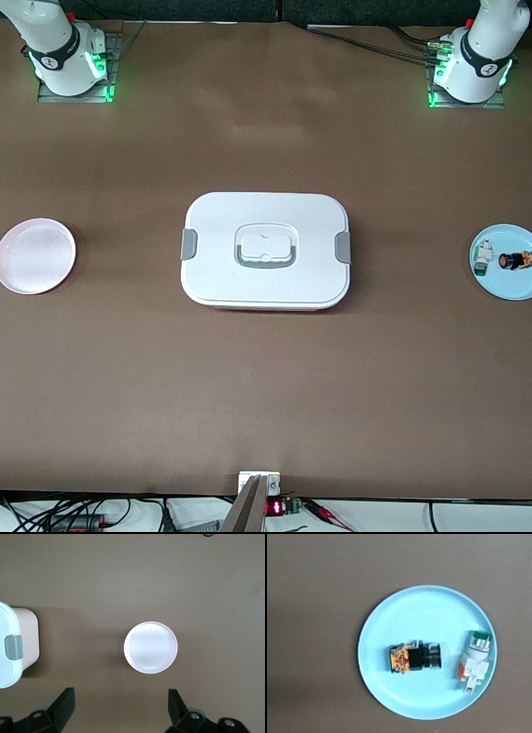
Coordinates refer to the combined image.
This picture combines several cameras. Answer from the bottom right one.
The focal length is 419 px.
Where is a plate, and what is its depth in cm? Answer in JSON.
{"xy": [418, 701], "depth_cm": 59.4}
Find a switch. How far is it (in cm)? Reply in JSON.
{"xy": [415, 658], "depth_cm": 54.6}
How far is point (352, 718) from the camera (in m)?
0.601
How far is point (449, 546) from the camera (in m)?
0.532
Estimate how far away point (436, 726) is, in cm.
60.8
